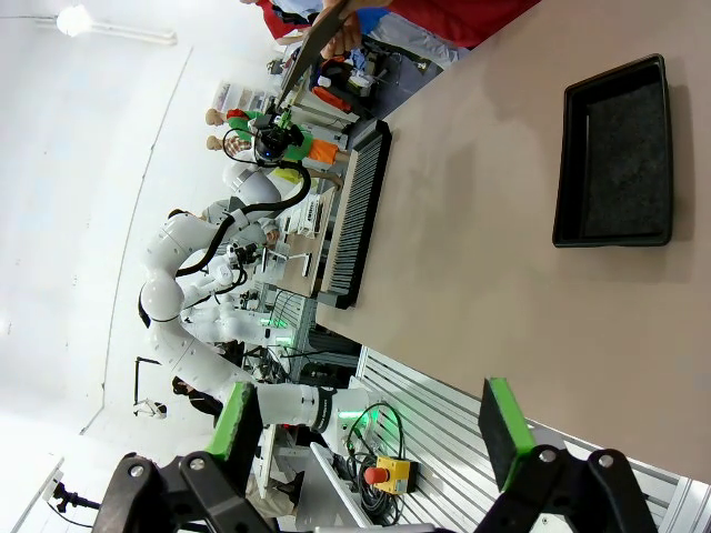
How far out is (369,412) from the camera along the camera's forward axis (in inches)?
40.69

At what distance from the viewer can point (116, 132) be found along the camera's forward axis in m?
4.407

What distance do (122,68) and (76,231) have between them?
2.317 meters

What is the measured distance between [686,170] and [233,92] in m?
5.570

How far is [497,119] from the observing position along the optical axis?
56.1 cm

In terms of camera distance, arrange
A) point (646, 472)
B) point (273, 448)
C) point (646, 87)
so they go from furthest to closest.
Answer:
point (273, 448)
point (646, 472)
point (646, 87)

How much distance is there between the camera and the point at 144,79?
4.448 m

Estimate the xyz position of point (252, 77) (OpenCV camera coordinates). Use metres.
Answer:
(-1.459, -2.767, 4.976)

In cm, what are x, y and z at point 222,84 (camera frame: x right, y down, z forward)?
(-184.7, -261.7, 484.7)

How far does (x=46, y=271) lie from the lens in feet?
13.825

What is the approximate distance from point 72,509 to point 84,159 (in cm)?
420.0

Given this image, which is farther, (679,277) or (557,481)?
(679,277)

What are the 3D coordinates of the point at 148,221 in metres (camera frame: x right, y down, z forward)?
(-2.744, -0.711, 4.730)

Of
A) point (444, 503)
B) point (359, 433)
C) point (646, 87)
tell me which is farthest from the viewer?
point (359, 433)

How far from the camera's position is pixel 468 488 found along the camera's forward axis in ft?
2.085

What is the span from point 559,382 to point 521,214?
22.0cm

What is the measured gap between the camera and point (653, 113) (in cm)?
28.4

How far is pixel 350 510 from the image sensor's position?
90.5cm

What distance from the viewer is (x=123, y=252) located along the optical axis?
182.83 inches

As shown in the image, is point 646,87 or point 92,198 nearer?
point 646,87

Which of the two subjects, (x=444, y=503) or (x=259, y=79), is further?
(x=259, y=79)

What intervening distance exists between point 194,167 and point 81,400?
3.669 metres

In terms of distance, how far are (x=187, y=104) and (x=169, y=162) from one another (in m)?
0.829
